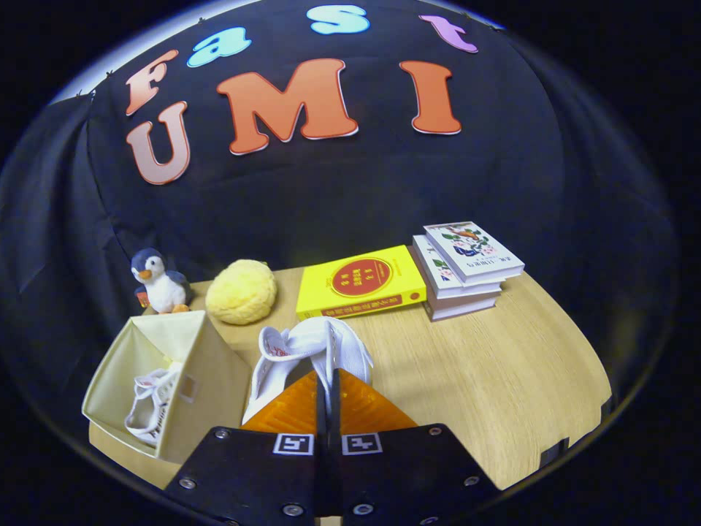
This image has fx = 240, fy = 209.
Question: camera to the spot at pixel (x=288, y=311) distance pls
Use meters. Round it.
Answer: Around 0.50 meters.

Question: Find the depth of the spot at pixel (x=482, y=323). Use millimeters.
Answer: The camera is 412 millimeters from the spot at pixel (x=482, y=323).

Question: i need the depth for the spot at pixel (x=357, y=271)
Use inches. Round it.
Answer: 20 inches from the camera.

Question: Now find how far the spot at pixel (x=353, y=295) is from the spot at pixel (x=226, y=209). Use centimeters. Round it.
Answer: I get 49 centimeters.

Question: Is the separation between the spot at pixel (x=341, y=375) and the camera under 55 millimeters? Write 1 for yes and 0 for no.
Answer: 0

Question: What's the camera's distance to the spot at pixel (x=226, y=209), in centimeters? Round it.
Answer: Roughly 63 centimeters.

